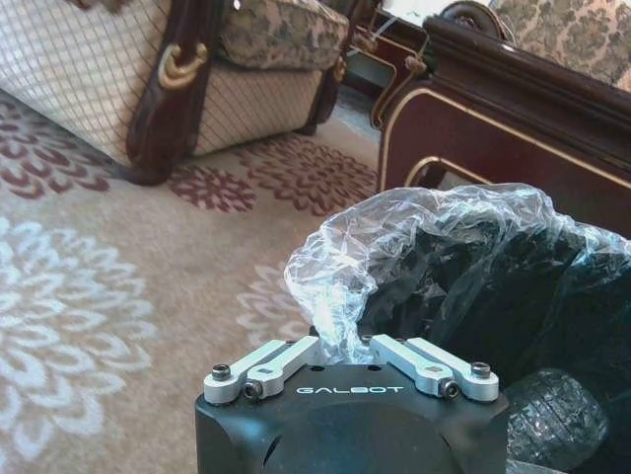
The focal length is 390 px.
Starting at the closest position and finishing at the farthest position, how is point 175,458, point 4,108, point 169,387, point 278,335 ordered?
point 175,458, point 169,387, point 278,335, point 4,108

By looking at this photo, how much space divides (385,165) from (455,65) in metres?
0.21

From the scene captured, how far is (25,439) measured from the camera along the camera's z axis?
1.340 ft

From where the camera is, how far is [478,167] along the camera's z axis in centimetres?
67.1

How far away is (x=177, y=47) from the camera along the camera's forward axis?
725 mm

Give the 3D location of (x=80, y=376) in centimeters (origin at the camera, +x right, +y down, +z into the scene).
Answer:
(-29.6, 16.8, 48.1)

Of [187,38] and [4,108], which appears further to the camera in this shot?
[4,108]

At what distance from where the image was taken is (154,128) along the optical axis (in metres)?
0.78

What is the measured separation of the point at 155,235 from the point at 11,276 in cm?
23.9

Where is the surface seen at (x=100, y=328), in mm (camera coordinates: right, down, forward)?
(-307, 121, 545)

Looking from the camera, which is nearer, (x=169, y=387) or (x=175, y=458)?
(x=175, y=458)

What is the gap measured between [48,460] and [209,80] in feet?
2.47

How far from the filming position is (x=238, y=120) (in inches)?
41.38

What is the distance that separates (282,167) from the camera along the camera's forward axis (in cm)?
121.8

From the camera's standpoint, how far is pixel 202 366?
553 millimetres

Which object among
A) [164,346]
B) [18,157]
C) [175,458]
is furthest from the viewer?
[18,157]

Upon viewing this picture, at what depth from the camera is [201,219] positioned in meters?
0.84

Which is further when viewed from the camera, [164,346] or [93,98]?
[93,98]

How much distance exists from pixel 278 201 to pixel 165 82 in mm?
401

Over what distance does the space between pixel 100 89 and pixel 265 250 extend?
1.474 ft

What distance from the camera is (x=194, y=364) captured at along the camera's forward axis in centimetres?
55.1

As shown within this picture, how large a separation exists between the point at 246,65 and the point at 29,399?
0.77 metres

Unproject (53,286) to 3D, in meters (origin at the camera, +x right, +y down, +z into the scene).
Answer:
(-0.392, 0.066, 0.573)
